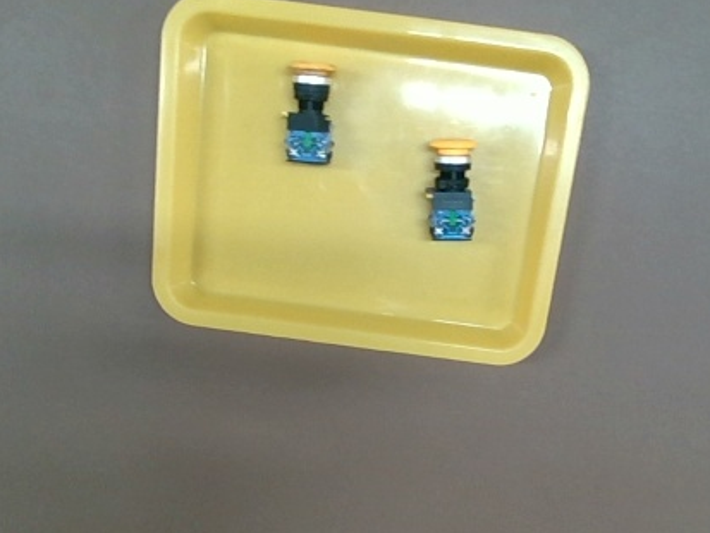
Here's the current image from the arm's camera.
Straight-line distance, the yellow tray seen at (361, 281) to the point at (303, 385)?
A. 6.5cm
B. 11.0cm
B

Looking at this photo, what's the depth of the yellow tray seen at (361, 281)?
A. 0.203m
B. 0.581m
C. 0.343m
B

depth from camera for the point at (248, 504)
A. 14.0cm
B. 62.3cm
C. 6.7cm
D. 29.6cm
B

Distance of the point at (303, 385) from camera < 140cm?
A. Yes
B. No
A

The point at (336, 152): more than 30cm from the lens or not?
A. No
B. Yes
B

